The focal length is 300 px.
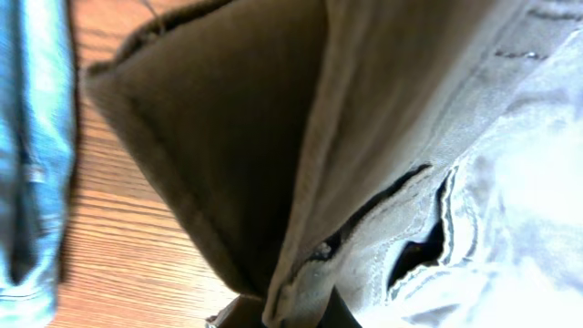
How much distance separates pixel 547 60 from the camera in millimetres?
170

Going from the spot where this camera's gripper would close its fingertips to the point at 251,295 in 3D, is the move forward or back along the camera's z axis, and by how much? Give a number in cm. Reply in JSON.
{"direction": "back", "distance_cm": 2.9}

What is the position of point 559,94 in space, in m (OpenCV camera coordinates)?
(0.162, -0.043, 0.177)

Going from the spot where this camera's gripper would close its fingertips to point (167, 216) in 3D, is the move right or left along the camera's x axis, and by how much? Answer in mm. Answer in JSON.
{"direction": "left", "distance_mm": 88}

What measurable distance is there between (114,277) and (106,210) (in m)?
0.061

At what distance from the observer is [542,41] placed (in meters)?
0.165

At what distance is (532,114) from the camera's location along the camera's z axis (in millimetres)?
182

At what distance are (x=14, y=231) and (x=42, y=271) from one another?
1.45 inches

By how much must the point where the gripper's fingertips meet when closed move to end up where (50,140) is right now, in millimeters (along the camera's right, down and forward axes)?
(-136, -47, 71)

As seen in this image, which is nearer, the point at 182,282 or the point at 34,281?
the point at 34,281

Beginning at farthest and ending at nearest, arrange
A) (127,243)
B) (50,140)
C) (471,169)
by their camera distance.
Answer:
(127,243) → (471,169) → (50,140)

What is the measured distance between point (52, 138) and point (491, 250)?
0.301 m

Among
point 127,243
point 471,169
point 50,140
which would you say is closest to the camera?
point 50,140

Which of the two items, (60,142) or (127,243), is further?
(127,243)

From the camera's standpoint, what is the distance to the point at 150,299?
24.0cm

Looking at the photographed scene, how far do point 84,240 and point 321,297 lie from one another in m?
0.224

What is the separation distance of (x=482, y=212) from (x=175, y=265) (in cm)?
23.0

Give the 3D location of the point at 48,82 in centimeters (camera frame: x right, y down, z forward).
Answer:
(-13.1, -4.4, 15.7)

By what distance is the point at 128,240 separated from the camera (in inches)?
8.60

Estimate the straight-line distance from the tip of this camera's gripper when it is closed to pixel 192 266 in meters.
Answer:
0.158

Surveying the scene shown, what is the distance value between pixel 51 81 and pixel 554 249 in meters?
0.344

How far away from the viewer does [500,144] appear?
0.625 ft

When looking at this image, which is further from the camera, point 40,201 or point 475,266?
point 475,266

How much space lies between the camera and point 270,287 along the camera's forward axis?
0.229 ft

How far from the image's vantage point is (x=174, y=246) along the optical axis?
0.220 m

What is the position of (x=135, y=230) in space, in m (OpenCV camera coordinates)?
(-0.115, 0.048, 0.215)

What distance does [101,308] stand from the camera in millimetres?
244
